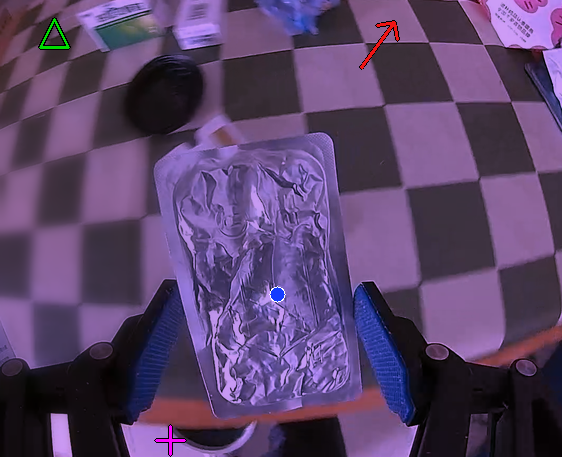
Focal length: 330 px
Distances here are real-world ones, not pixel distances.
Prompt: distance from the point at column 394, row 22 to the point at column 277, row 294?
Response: around 36.6 centimetres

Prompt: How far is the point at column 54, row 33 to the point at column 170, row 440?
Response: around 119.1 centimetres

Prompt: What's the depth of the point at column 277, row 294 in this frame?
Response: around 11.4 centimetres

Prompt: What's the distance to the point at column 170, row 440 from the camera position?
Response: around 90.0 centimetres

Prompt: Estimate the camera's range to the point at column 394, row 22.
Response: around 31.8 centimetres

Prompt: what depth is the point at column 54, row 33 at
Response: around 38.1 centimetres

